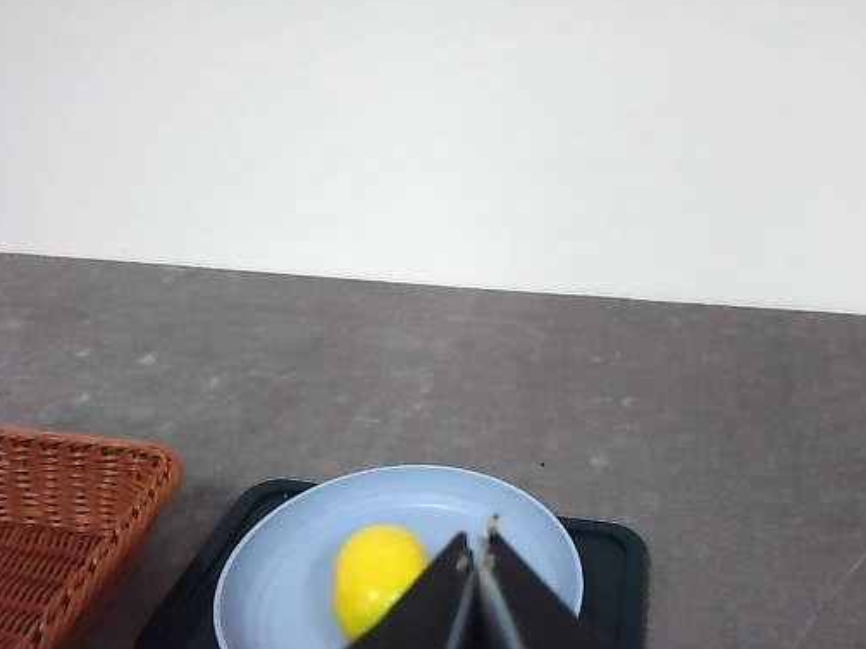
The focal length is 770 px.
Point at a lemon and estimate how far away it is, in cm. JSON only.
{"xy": [379, 577], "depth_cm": 38.9}
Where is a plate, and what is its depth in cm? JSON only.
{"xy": [283, 594], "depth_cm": 44.2}
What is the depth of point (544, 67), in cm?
69.9
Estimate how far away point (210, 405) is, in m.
0.635
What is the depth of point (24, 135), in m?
0.837
